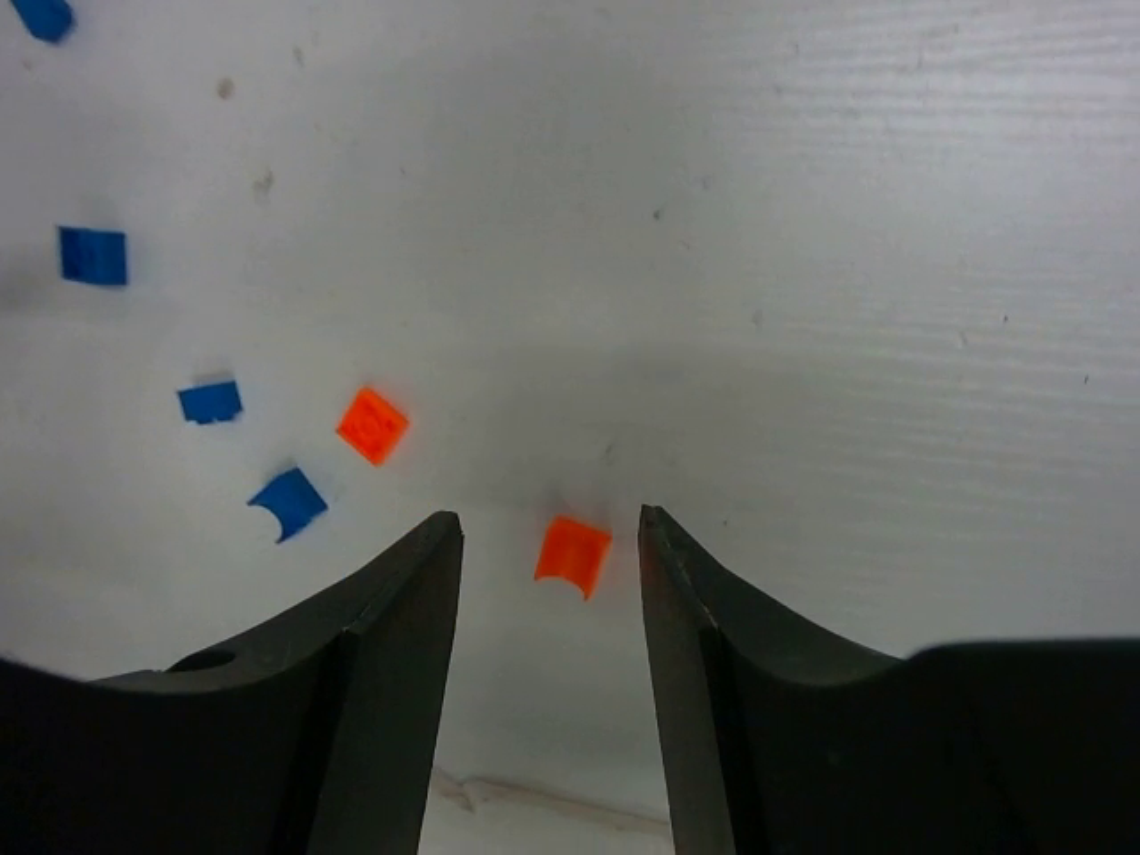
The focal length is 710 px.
Operator: If you pan a magnifier upward starting at the photo's bottom edge, which of the small blue brick at (93, 257) or the small orange brick at (374, 426) does it pass over first?
Robot: the small orange brick
Operator: Suppose a coordinate system puts the small orange brick at (374, 426) at a lower x than the small blue brick at (93, 257). Toward which image side, right or left, does x increase?
Robot: left
Operator: If the small orange brick at (374, 426) tows the small blue brick at (93, 257) behind it, which way is the pair heading in the image, left or right?
Robot: right
